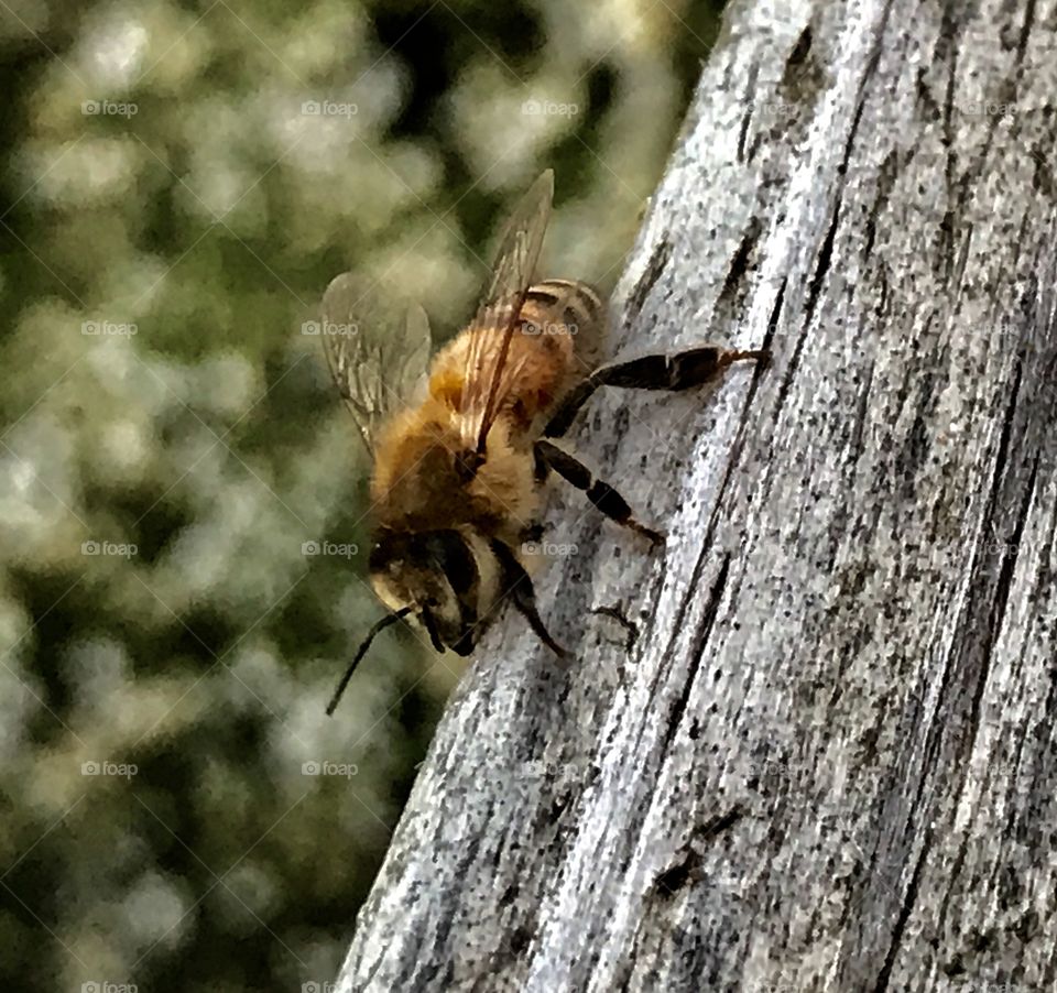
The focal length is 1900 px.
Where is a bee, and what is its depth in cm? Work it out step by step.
Position in the image: (480, 434)
Opposite edges: (330, 711), (551, 174)
Span in pixels = √((551 - 330)² + (711 - 174)²) = 581 px
Actual span ≈ 1.6 cm
Distance from the camera = focal length · actual span / span in pixels = 1900 · 1.6 / 581 = 5.2 cm
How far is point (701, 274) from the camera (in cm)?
4.4
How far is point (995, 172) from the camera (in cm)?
4.2
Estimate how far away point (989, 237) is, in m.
0.042
